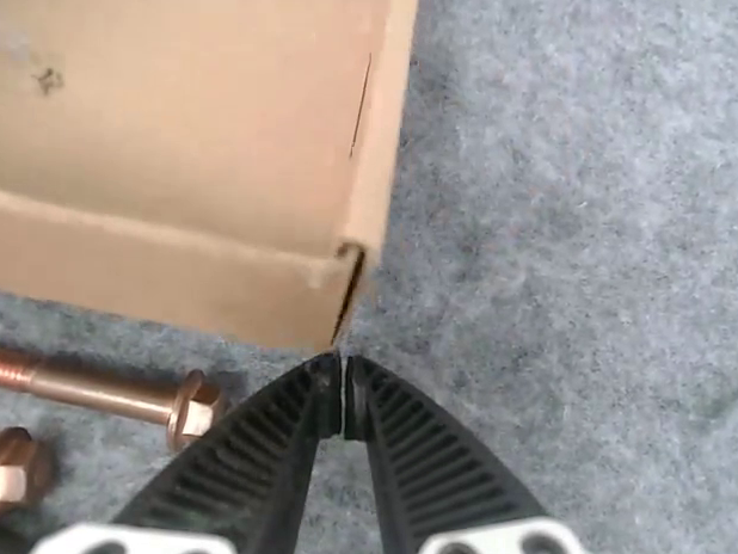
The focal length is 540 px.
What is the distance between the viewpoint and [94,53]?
6.52 inches

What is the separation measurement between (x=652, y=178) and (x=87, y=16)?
0.189 metres

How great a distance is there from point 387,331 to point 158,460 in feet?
0.227

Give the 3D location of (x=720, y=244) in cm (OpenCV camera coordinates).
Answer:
(11.6, -1.1, 18.0)

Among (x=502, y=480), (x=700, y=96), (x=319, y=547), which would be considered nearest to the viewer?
(x=502, y=480)

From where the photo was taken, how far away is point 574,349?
0.162 meters

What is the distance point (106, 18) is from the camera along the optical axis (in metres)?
0.169

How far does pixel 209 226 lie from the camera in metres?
0.156

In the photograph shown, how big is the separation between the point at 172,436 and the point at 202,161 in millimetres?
79

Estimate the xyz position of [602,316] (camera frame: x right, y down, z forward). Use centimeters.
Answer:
(7.1, 1.2, 16.6)

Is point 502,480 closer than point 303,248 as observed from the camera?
Yes

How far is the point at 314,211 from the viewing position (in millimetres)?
162

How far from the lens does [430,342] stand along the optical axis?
157mm

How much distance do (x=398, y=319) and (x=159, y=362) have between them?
0.218ft

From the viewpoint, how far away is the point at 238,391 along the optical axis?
147mm

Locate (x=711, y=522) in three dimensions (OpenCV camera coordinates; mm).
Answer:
(98, 70, 155)

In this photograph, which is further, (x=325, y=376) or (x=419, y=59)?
(x=419, y=59)

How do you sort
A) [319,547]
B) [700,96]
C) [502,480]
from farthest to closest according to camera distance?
[700,96], [319,547], [502,480]

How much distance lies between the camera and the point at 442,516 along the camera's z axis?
0.269ft

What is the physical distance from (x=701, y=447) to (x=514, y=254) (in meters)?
0.078

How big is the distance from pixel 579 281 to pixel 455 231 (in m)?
0.042

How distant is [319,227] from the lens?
0.527 ft

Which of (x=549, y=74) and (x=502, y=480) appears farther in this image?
(x=549, y=74)
